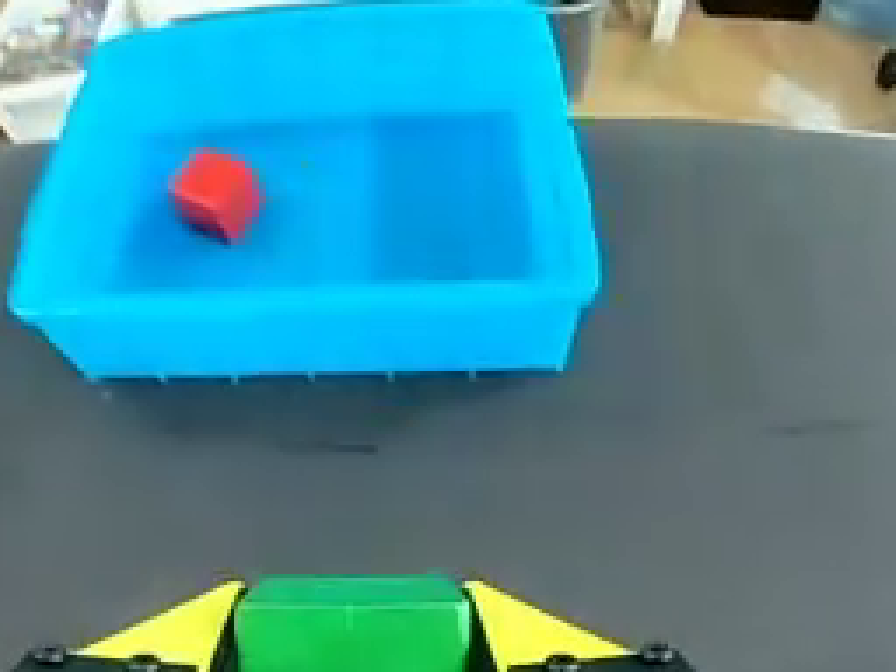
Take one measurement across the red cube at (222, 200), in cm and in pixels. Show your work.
Physical span ≈ 4.4 cm
Edge pixels: (184, 161), (248, 226)
Span in the image = √((248 − 184)² + (226 − 161)²) = 91 px
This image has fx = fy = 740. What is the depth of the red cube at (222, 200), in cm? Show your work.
Depth = focal length × physical span / span in the image = 740 × 4.4 / 91 = 35.8 cm
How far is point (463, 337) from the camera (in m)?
0.281
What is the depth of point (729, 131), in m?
0.370
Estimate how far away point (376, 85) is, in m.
0.366
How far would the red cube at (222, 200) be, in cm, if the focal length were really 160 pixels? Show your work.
Depth = focal length × physical span / span in the image = 160 × 4.4 / 91 = 7.7 cm
